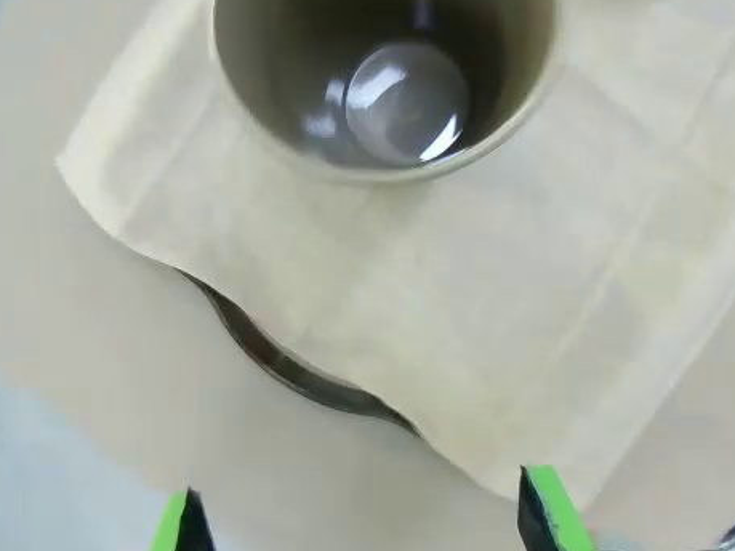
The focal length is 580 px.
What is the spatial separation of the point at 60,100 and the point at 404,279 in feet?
0.77

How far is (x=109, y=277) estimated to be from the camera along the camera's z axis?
1.053ft

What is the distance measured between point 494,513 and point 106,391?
9.82 inches

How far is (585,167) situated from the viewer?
283mm

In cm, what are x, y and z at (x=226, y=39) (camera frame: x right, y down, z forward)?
(-3.7, -6.1, 13.9)

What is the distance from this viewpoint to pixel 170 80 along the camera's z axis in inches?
11.62

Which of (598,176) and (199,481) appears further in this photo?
(199,481)

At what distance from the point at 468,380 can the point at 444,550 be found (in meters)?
0.12

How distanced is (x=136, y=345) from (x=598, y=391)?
26.4 centimetres

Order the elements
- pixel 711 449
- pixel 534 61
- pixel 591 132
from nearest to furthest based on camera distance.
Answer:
pixel 534 61 < pixel 591 132 < pixel 711 449

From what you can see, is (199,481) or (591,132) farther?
(199,481)

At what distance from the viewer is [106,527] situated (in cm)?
124.8

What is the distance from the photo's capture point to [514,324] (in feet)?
0.98

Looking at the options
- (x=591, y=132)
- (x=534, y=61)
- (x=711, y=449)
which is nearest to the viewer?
(x=534, y=61)

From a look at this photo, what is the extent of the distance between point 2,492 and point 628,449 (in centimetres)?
156.7

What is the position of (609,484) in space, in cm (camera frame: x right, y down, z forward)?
(14.5, 12.6, 31.3)

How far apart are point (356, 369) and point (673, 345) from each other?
6.94 inches

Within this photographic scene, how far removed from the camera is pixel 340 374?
12.04 inches

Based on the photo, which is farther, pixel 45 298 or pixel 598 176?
pixel 45 298

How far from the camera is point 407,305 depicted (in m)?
0.30

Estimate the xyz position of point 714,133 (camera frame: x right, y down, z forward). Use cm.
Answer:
(18.6, -7.9, 26.8)

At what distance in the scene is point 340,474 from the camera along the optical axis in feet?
1.07

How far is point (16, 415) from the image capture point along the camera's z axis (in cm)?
122.6
